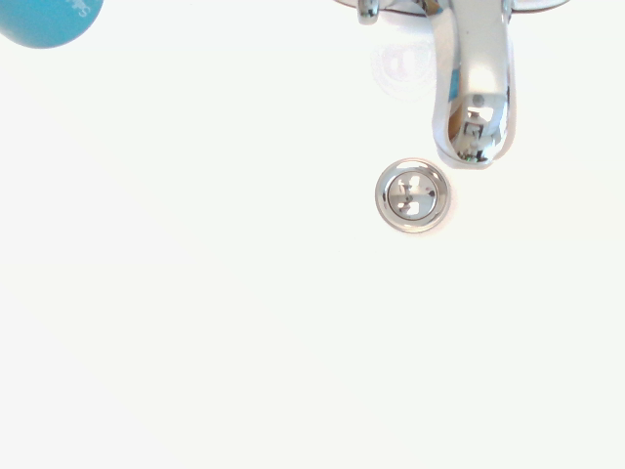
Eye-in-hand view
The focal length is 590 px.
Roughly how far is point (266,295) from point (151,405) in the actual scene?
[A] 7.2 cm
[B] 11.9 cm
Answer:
B
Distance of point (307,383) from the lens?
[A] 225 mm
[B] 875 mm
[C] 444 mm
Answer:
C
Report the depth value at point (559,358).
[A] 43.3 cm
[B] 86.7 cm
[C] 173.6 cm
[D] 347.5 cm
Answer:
A
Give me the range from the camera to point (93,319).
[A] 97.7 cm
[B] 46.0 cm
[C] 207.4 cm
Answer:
B
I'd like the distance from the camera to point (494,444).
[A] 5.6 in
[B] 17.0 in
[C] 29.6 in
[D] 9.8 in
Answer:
B
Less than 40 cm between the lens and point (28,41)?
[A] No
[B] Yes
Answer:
A
